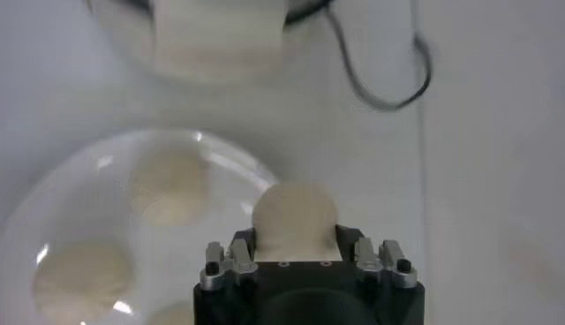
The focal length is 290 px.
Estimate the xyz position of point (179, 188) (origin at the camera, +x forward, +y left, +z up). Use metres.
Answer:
(0.338, 0.122, -0.024)

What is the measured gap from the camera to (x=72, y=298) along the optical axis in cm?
29.9

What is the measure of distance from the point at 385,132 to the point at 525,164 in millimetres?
295

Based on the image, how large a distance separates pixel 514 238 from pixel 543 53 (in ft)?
1.20

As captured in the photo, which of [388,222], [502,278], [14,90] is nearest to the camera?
[14,90]

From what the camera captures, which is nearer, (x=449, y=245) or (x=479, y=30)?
(x=449, y=245)

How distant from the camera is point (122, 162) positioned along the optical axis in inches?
12.38

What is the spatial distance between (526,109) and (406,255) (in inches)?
14.54

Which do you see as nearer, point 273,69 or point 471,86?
point 273,69

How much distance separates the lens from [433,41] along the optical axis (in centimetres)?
47.9

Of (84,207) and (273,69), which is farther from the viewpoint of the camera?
(273,69)

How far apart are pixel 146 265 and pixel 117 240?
0.04 metres

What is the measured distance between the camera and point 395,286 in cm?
14.7

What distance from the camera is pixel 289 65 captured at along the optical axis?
40.2 centimetres

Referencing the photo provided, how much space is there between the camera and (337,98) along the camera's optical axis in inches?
16.55

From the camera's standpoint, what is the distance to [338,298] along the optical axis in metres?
0.13

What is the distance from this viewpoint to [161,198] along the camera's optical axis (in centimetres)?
33.1

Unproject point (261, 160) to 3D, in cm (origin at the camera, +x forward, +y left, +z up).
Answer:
(37.9, 3.0, 1.0)

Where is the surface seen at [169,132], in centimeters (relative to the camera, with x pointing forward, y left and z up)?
(32.5, 12.9, 4.0)

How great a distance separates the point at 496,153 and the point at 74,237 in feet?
2.06

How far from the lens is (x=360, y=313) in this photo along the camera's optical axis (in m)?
0.12

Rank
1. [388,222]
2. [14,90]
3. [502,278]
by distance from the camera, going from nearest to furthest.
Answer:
[14,90] → [388,222] → [502,278]

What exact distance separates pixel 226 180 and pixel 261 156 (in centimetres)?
5.8
